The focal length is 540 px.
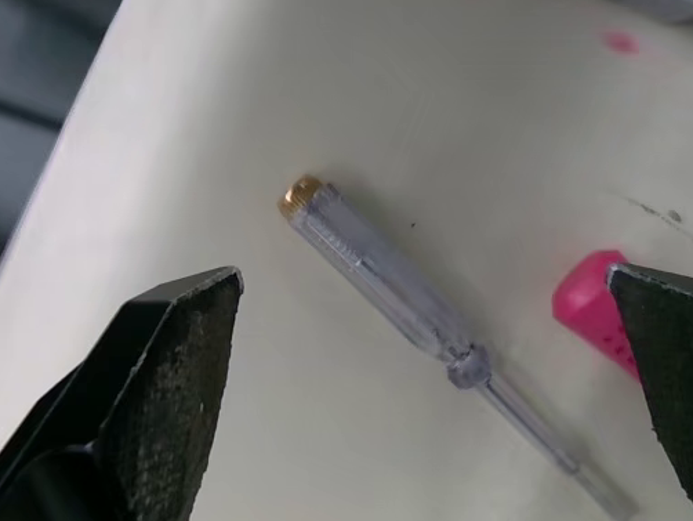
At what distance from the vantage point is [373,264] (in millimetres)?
144

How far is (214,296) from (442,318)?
0.246 feet

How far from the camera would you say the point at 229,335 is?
3.86 inches

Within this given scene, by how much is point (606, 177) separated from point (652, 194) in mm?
14

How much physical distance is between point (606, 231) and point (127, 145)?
0.428ft

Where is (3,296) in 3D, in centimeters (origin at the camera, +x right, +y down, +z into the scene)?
(-9.0, 0.9, 14.5)

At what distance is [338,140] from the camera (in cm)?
14.2

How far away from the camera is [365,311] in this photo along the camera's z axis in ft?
0.475

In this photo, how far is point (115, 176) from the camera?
14.4cm

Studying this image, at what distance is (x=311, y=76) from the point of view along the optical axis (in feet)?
0.463

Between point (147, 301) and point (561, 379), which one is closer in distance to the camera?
point (147, 301)

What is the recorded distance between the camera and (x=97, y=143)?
0.143 meters

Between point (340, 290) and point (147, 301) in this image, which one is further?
point (340, 290)

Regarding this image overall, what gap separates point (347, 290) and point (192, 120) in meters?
0.060

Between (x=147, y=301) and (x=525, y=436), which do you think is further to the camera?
(x=525, y=436)

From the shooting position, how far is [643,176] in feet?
0.469

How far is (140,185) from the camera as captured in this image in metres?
0.144

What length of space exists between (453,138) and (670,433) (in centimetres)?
8.9

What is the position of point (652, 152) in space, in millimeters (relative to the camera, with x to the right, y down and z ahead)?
(84, -30, 142)

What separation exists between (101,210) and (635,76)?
148 millimetres

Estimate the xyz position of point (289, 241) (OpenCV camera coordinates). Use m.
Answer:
(-0.015, -0.005, 0.144)
